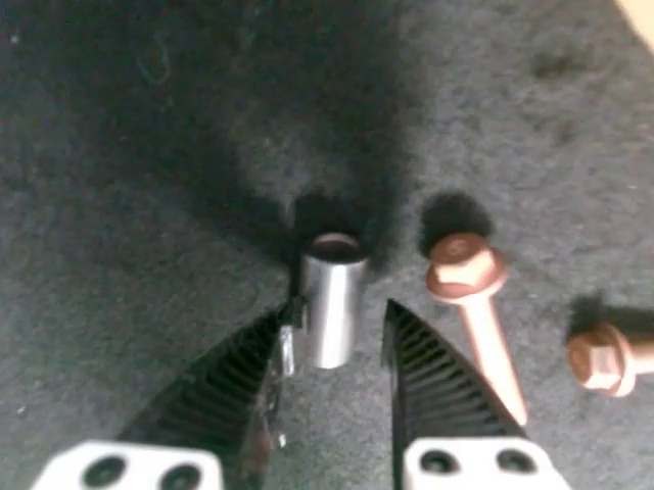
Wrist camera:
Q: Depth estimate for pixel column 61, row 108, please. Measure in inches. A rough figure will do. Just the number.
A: 5
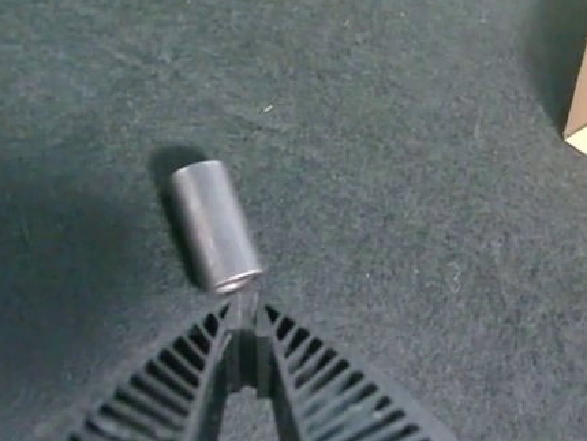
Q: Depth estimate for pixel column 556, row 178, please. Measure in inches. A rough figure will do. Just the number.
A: 9
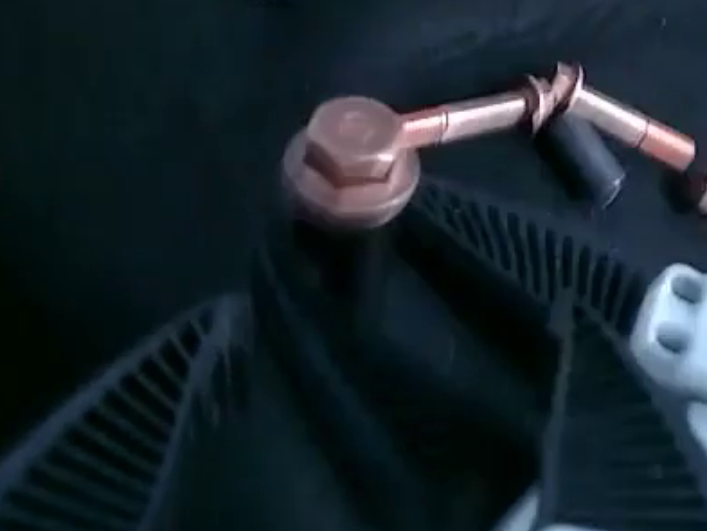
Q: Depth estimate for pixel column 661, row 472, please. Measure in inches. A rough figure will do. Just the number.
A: 4
